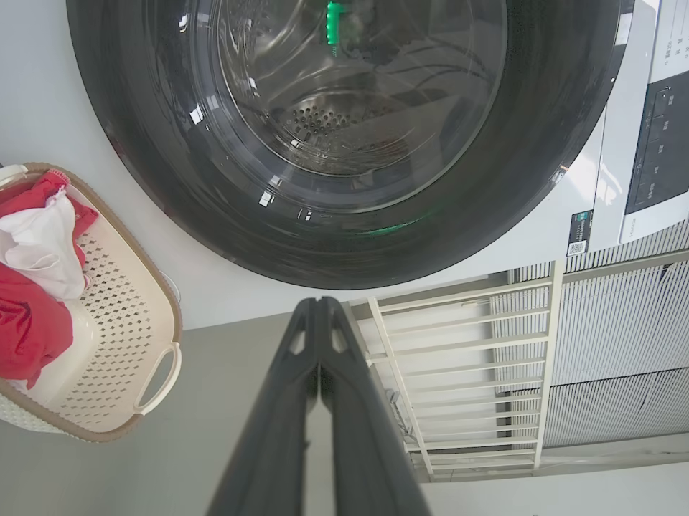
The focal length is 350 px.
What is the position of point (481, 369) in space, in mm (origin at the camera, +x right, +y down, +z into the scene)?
(779, 636, 1976)

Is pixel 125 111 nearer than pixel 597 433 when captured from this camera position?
Yes

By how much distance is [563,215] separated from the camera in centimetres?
45.6

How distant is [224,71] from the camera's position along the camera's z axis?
0.387 m

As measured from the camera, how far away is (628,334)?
186.1 centimetres

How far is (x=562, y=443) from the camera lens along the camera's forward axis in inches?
97.72

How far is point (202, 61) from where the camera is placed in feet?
1.217

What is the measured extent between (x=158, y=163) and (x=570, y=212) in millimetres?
500

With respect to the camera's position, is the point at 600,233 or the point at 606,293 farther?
the point at 606,293

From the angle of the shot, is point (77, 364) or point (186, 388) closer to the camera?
point (77, 364)

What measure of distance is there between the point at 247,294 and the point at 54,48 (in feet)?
1.256

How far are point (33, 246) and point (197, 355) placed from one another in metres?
0.490

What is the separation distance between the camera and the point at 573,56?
1.025 ft

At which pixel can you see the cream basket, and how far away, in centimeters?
[123,302], 51.1 centimeters

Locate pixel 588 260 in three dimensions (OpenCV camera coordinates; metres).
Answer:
(1.062, 0.014, 1.551)

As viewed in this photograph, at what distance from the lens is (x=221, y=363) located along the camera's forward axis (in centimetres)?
84.3

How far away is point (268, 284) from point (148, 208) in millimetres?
201

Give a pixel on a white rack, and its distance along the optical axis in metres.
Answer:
(469, 357), 1.964 metres

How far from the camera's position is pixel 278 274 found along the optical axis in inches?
18.25
